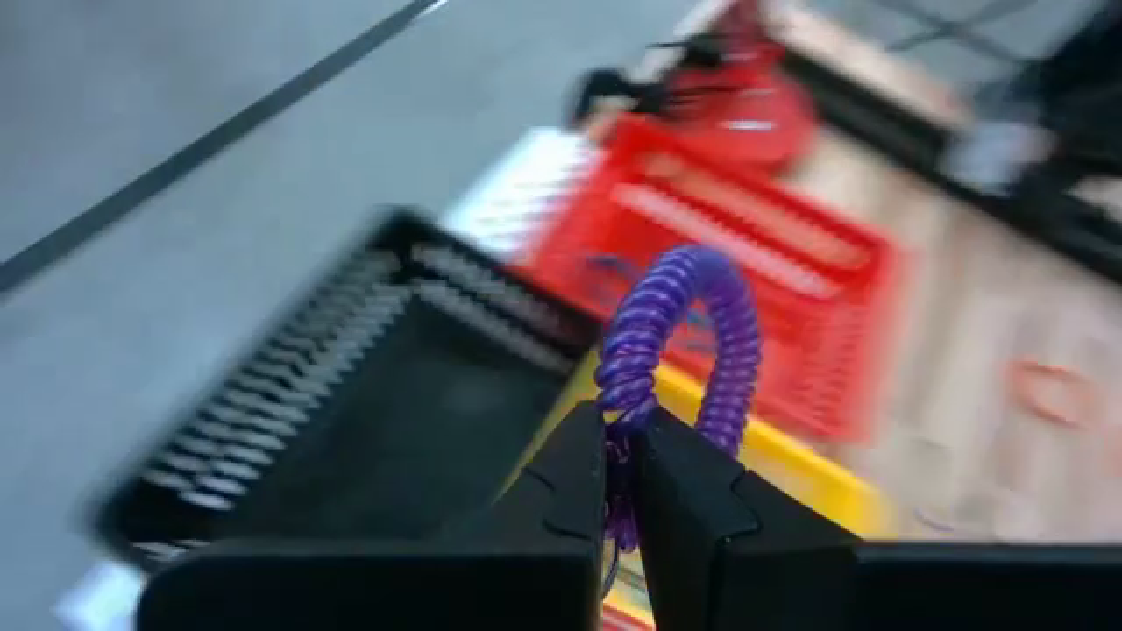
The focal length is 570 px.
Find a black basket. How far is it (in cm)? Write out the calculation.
Location: (335, 412)
Edge pixels: (258, 341), (441, 525)
Apparent size = sqrt((441 - 258)^2 + (525 - 341)^2) = 260 px
Actual size: about 10.1 cm
Depth = focal length * actual size / apparent size = 570 * 10.1 / 260 = 22.1 cm
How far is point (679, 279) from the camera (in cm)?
10.2
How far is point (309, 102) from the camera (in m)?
1.627
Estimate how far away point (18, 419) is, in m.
1.122
